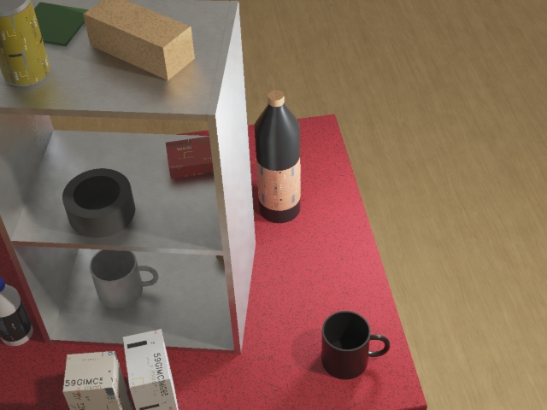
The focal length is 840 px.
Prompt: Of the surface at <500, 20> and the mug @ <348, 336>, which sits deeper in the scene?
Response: surface at <500, 20>

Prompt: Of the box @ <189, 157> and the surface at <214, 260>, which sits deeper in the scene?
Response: surface at <214, 260>

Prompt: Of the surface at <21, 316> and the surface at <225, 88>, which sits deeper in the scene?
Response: surface at <21, 316>

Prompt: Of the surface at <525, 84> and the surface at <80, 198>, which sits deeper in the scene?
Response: surface at <525, 84>

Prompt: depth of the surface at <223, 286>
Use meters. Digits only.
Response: 1.64

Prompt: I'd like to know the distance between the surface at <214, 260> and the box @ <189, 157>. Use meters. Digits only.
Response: 0.31

